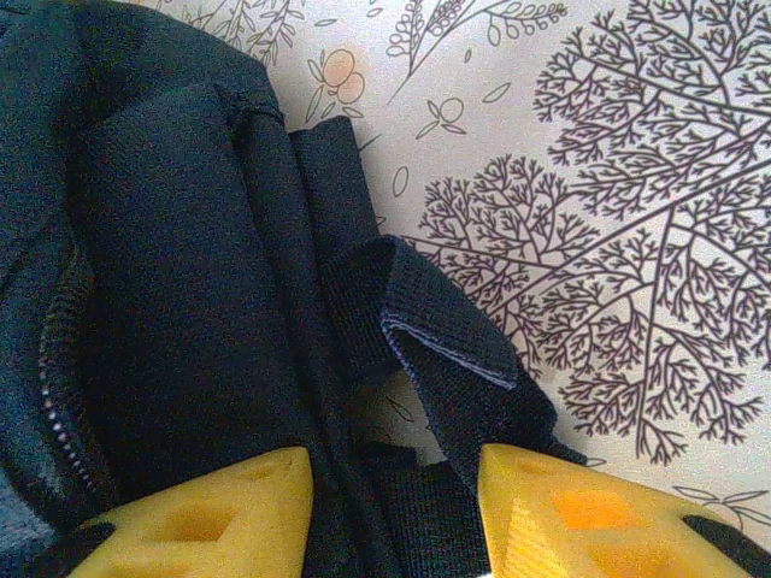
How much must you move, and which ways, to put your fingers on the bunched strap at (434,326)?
right: 0.8 cm, up: 2.7 cm, forward: 0.9 cm
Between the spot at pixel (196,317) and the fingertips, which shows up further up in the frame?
the spot at pixel (196,317)
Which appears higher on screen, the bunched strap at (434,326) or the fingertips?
the bunched strap at (434,326)
